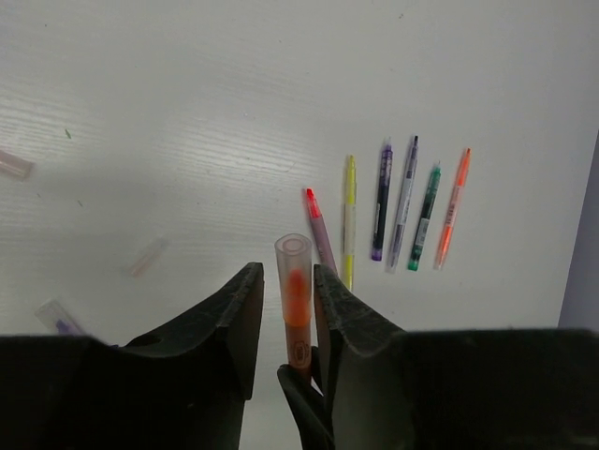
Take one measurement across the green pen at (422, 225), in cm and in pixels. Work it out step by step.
True span ≈ 12.1 cm
Opposite edges: (412, 270), (438, 163)
Span in the image = √((438 − 412)² + (270 − 163)²) = 110 px
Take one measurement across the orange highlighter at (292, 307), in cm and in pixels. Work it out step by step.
True span ≈ 1.2 cm
Opposite edges: (282, 307), (310, 307)
Span in the image = 310 − 282 = 28 px
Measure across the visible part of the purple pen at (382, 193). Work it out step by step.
True span ≈ 11.9 cm
Opposite edges: (375, 260), (388, 139)
Span in the image = √((388 − 375)² + (260 − 139)²) = 122 px
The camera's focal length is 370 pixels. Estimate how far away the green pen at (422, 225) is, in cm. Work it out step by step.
Depth = focal length × true span / span in the image = 370 × 12.1 / 110 = 40.7 cm
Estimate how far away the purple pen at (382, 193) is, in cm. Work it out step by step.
Depth = focal length × true span / span in the image = 370 × 11.9 / 122 = 36.1 cm
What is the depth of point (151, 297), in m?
0.267
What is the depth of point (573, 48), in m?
0.507
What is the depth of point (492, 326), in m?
0.507
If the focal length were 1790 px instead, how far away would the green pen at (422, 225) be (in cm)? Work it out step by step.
Depth = focal length × true span / span in the image = 1790 × 12.1 / 110 = 196.9 cm
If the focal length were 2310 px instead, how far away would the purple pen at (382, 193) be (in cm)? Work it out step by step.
Depth = focal length × true span / span in the image = 2310 × 11.9 / 122 = 225.3 cm
